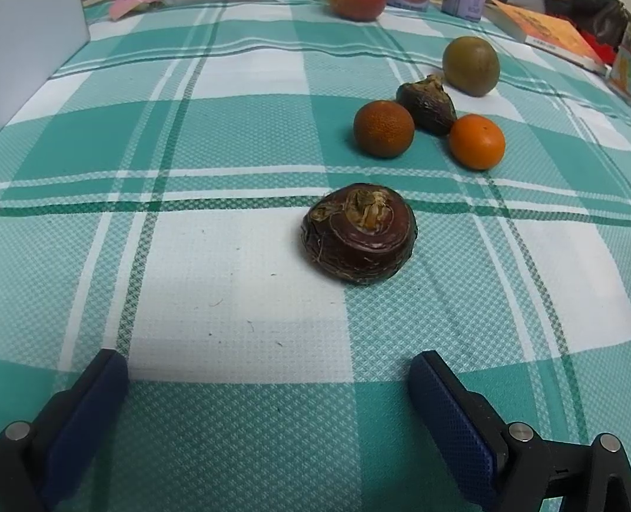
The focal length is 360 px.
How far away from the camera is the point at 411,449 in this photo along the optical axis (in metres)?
0.100

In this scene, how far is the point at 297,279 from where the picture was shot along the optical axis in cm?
13.4

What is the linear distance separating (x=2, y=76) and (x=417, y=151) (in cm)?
29.8

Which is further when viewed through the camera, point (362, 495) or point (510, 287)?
point (510, 287)

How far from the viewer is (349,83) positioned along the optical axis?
232 mm

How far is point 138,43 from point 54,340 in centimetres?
30.2

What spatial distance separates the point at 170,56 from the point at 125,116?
0.321 feet

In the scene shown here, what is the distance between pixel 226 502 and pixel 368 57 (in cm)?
30.4

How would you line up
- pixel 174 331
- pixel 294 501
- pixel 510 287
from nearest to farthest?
pixel 294 501, pixel 174 331, pixel 510 287

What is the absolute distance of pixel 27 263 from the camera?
122 millimetres

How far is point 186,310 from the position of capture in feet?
0.398

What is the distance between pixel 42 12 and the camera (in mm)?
195

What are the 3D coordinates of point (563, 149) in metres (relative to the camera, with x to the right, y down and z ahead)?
(0.194, -0.079, 0.223)

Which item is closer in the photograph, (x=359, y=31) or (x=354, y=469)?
(x=354, y=469)

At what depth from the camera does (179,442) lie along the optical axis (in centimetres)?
9.4

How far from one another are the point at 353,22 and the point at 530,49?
284 millimetres

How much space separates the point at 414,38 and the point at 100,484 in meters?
0.415

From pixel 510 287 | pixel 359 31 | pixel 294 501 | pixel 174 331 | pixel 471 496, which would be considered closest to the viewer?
pixel 471 496

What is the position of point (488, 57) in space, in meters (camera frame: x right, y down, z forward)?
(0.138, -0.149, 0.226)

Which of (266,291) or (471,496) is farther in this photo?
(266,291)

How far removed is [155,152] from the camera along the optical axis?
6.76 inches

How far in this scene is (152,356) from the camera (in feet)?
0.359

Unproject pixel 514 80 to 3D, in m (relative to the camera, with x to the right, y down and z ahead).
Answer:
(0.204, -0.170, 0.291)
